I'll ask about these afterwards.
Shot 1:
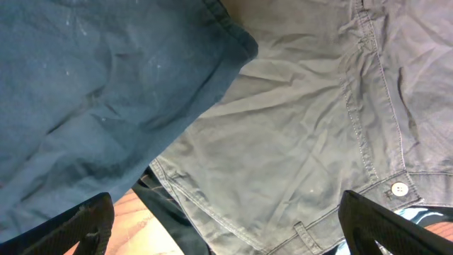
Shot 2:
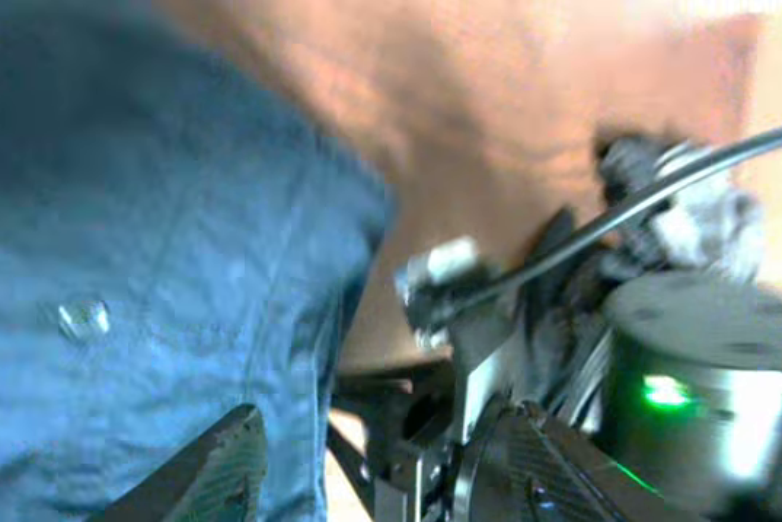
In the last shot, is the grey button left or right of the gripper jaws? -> Left.
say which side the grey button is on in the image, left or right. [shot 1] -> Right.
